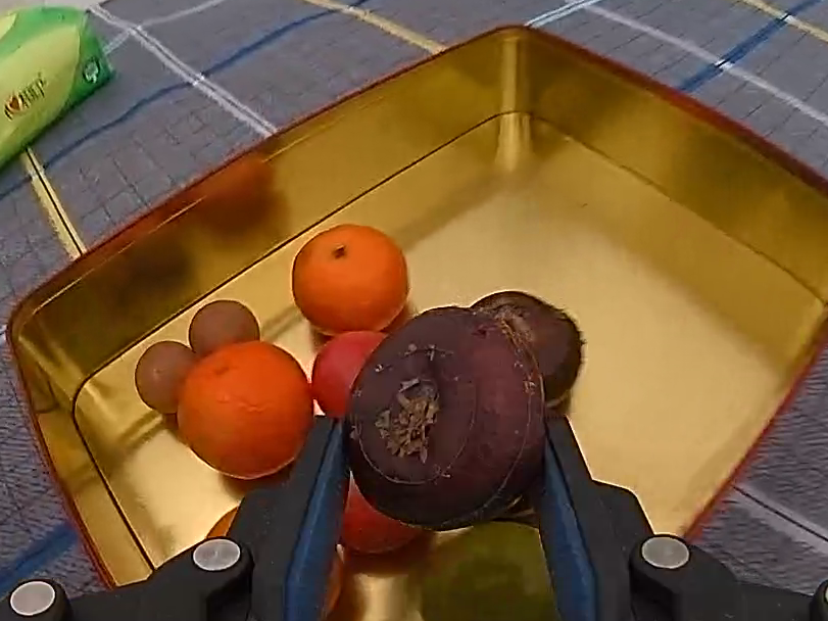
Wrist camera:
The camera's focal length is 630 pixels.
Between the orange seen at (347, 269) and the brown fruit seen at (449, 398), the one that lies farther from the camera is the orange.
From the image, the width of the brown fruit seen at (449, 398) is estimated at 0.04 meters.
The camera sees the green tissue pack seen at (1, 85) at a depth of 0.28 meters.
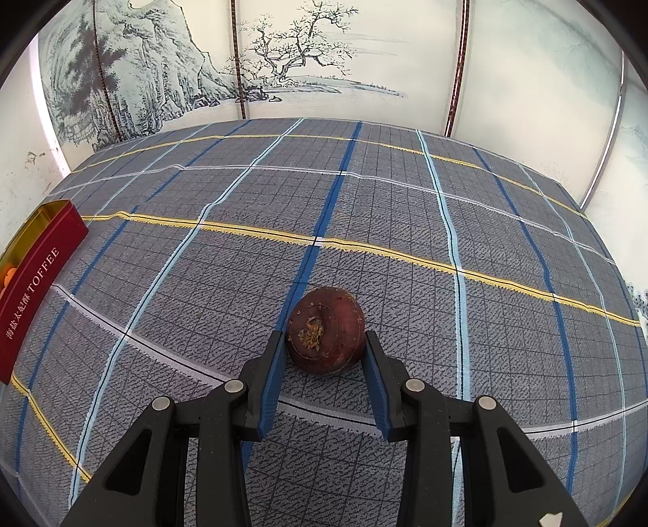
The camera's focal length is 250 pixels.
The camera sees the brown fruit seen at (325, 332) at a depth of 0.11 meters.
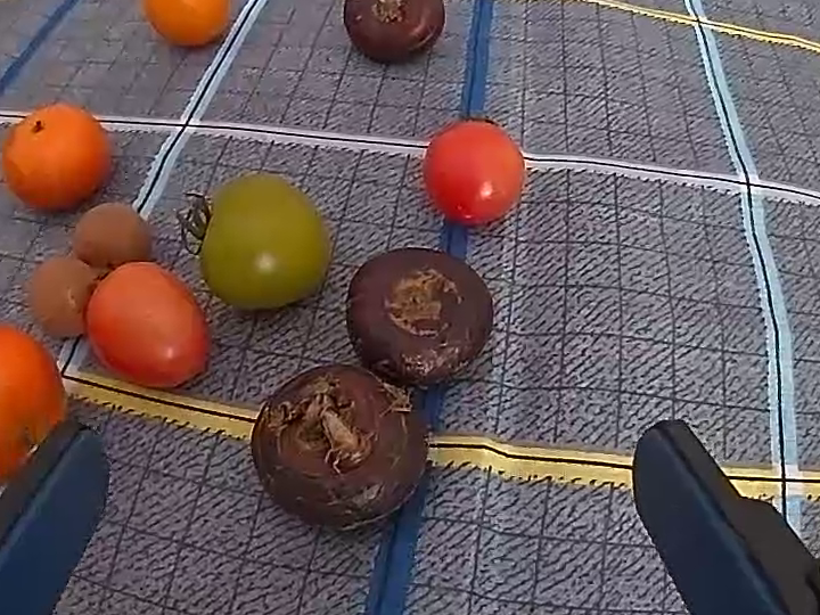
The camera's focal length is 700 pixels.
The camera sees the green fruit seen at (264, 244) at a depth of 0.18 meters.
